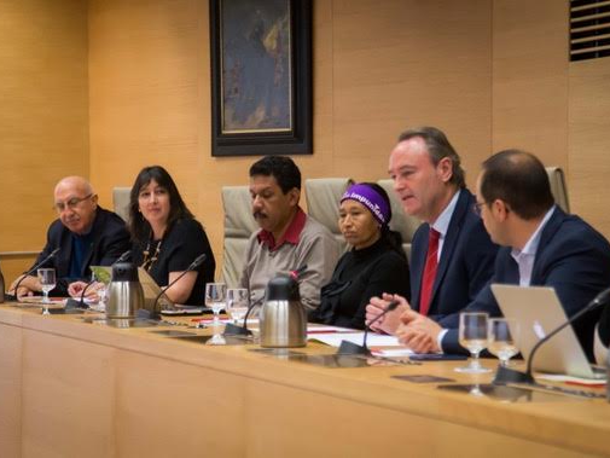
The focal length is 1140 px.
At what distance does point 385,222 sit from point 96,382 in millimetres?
1508

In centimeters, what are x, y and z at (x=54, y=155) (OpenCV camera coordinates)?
(-182, -54, 830)

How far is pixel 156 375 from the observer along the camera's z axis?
10.8ft

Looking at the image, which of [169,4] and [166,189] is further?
[169,4]

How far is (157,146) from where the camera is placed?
7824 millimetres

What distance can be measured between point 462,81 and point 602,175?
1.06 meters

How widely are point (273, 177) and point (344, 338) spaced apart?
162cm

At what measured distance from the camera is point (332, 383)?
2.56 meters

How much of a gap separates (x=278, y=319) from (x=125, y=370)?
560 mm

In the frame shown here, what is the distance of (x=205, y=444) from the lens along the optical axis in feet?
9.87

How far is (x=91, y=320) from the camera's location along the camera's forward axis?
3.92 m

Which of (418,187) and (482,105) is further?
(482,105)

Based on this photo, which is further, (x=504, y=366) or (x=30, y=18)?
(x=30, y=18)

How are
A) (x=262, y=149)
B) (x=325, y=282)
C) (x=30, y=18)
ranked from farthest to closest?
(x=30, y=18) → (x=262, y=149) → (x=325, y=282)

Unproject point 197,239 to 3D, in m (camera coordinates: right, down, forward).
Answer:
(-0.49, 0.05, 5.16)

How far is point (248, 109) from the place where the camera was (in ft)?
22.9

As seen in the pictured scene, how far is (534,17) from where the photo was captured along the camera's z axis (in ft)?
17.7

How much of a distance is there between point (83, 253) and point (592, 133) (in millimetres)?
2571

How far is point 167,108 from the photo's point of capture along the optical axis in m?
7.71

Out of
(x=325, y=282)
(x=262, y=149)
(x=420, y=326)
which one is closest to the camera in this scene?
(x=420, y=326)

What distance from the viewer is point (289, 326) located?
10.4ft

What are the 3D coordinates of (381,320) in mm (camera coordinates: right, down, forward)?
(229, 276, 3428)

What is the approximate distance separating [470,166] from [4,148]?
3.79 meters
